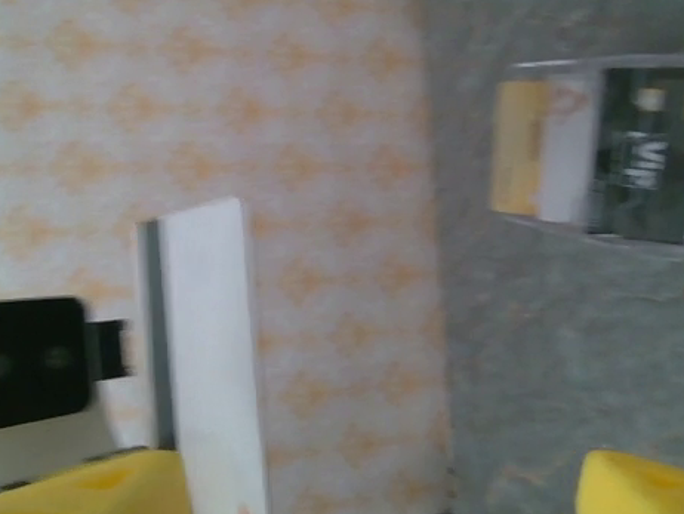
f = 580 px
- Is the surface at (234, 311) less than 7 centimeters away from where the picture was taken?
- no
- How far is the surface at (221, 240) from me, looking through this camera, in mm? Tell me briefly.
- The surface at (221, 240) sits 109 millimeters from the camera.
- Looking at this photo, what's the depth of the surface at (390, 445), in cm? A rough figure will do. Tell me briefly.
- The surface at (390, 445) has a depth from the camera of 74 centimeters.
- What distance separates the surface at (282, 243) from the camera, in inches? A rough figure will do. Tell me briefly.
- The surface at (282, 243) sits 29 inches from the camera.
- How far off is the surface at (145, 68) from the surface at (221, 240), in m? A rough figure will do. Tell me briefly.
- The surface at (221, 240) and the surface at (145, 68) sit about 0.66 meters from each other.
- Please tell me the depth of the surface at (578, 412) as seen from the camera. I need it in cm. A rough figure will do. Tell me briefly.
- Relative to the camera, the surface at (578, 412) sits at a depth of 43 centimeters.
